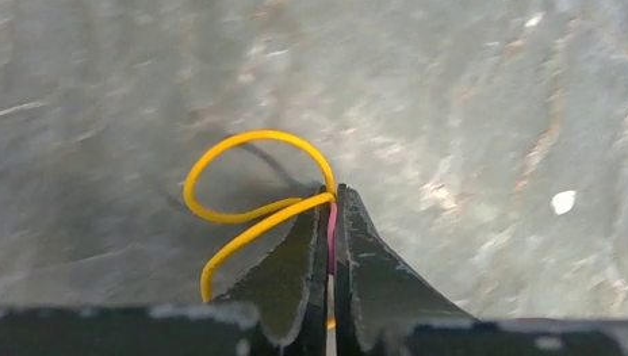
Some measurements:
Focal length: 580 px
Find out if point (615, 19) is farther than 130 millimetres from the camera
Answer yes or no.
yes

depth from camera for point (60, 263)
140 millimetres

How far back from the lens is point (200, 100)?
145 millimetres

how far away is point (94, 299) from the camera in this shot
142 millimetres

So how far is point (577, 154) from point (397, 161)?
60 millimetres

How long would a straight line from point (615, 19) to point (466, 303) be?
100 millimetres

Roughly how far is point (94, 299) from point (200, 100) in the actual scene?
53 millimetres

